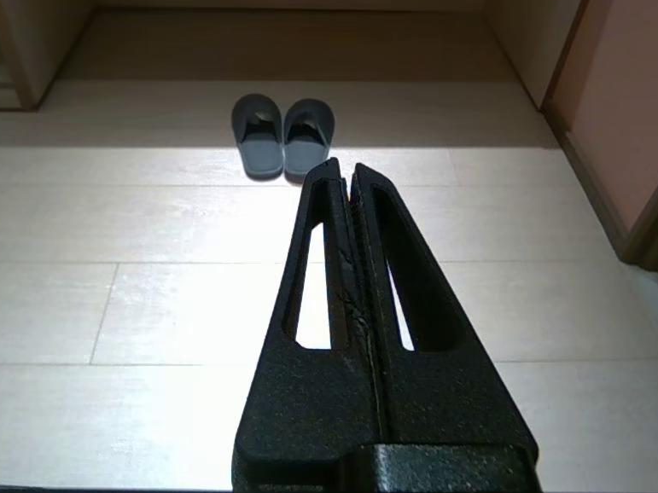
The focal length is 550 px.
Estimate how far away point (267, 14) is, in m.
1.65
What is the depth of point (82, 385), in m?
0.79
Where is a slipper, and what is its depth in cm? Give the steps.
Pixel: (254, 118)
Edges: (236, 141), (280, 132)
Span in pixels = sqrt((280 - 236)^2 + (141 - 132)^2) = 45 px
Actual span ≈ 9.8 cm
Distance = focal length * actual span / span in pixels = 550 * 9.8 / 45 = 119.8 cm
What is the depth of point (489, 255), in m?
0.99
